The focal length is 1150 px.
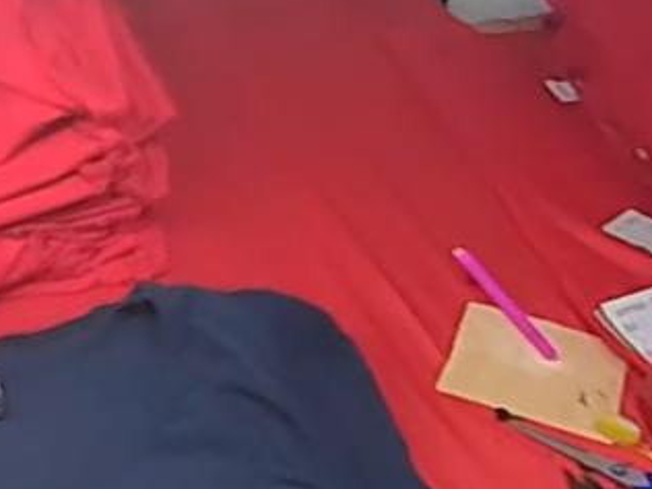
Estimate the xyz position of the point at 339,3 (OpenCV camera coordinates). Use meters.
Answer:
(0.012, -0.271, 1.332)

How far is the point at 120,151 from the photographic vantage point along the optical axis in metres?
0.85

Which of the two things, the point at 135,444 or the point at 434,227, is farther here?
the point at 434,227

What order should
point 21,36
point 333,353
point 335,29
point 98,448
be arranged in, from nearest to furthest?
point 98,448 < point 333,353 < point 21,36 < point 335,29

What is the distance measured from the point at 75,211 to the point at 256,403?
260 millimetres

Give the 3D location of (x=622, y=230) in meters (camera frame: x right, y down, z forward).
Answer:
(0.250, -0.011, 1.031)

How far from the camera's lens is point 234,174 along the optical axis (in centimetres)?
102.0

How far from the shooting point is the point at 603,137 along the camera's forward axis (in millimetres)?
1128

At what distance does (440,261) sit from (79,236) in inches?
11.72

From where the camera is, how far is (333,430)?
26.38 inches

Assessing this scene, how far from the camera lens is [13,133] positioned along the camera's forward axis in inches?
31.71

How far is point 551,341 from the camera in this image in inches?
35.23

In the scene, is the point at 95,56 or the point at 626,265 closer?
the point at 95,56

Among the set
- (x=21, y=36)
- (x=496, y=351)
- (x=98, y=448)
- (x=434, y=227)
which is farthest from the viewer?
(x=434, y=227)

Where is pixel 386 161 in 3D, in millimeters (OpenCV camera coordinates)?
(52, -73, 1054)

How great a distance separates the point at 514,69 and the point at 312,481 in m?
0.65

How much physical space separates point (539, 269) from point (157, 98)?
1.093 feet

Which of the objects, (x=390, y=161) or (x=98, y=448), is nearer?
(x=98, y=448)

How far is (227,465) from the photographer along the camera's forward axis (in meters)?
0.65

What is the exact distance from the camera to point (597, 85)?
115.2cm

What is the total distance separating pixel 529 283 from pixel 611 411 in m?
0.13

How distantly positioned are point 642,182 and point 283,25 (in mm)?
458

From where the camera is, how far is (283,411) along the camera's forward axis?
0.67 metres
